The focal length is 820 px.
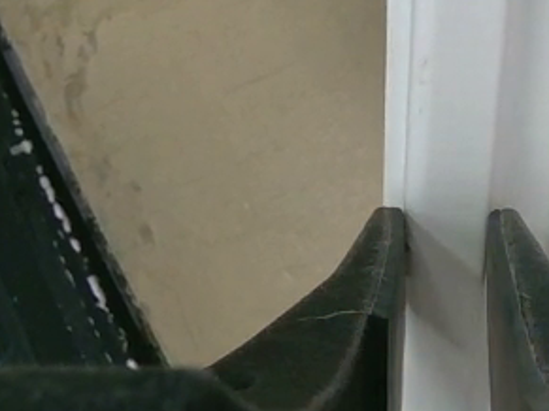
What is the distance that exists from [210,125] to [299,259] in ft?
0.213

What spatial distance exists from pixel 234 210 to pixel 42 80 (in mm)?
118

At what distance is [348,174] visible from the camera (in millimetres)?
290

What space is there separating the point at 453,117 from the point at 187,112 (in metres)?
0.207

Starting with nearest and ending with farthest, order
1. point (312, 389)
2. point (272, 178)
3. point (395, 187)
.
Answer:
point (312, 389) → point (395, 187) → point (272, 178)

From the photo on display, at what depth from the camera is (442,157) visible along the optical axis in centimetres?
13.9

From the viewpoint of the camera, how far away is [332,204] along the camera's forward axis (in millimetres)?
293

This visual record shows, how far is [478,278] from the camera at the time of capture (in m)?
0.146

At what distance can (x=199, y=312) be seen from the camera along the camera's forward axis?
1.061ft

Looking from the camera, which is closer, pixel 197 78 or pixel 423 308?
pixel 423 308

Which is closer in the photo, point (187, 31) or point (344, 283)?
point (344, 283)

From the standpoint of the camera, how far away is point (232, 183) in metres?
0.318

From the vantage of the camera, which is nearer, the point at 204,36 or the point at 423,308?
the point at 423,308

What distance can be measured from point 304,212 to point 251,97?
50 mm

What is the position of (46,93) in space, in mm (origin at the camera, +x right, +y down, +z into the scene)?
(-95, -49, 376)

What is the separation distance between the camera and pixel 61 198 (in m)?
0.365

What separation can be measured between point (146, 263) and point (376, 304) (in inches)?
9.80

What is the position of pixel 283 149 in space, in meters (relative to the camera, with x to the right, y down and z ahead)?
(0.004, -0.020, 0.305)

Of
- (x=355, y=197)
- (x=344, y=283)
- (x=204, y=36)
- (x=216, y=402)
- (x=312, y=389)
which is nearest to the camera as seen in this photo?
(x=216, y=402)

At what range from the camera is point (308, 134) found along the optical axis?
300 mm

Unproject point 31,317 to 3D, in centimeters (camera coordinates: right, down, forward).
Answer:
(-9.5, 4.4, 36.5)

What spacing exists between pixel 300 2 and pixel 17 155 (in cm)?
14.8

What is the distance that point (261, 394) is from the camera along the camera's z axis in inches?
2.88
